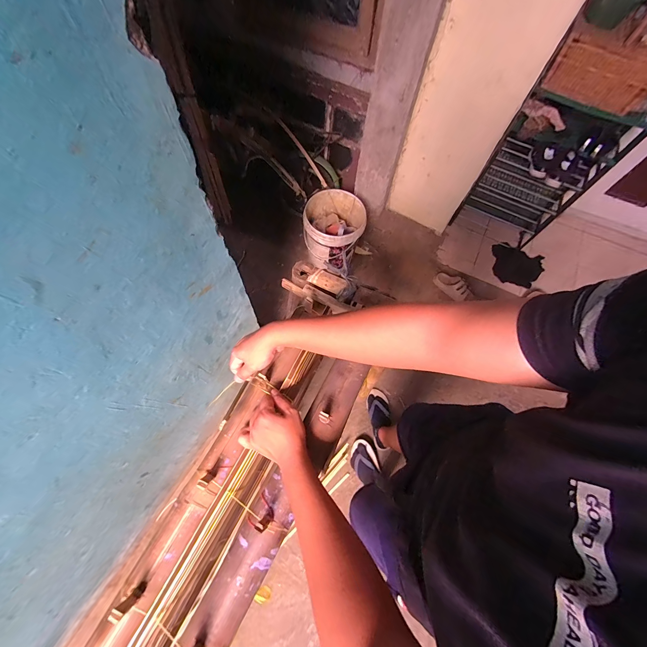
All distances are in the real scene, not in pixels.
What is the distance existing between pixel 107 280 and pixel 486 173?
192.3 centimetres

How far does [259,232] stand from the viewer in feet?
5.780

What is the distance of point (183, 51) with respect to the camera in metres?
1.329

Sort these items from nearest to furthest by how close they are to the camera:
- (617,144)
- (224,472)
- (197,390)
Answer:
(224,472)
(197,390)
(617,144)

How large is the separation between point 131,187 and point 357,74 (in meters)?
1.307

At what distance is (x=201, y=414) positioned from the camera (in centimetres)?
107.7

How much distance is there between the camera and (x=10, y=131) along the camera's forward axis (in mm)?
276

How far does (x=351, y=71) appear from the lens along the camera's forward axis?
1265 millimetres

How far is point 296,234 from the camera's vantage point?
1840 millimetres

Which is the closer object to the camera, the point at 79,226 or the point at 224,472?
the point at 79,226

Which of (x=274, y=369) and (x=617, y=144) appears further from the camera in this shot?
(x=617, y=144)

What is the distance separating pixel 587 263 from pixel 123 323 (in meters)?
2.880

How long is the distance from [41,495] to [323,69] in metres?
1.719

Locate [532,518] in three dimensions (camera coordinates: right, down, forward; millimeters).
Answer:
(158, 147, 219)

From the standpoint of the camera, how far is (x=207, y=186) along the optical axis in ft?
5.385

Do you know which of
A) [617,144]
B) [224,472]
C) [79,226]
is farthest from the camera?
[617,144]

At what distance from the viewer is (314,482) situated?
0.446 meters

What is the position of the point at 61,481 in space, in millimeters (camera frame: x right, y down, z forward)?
(-545, 327, 604)

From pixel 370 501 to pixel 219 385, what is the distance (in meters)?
0.626

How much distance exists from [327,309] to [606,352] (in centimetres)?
46.8

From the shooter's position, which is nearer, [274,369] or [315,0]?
[274,369]

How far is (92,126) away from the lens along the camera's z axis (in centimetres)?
33.0

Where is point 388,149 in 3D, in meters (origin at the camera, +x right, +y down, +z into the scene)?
(0.299, -0.801, 1.337)
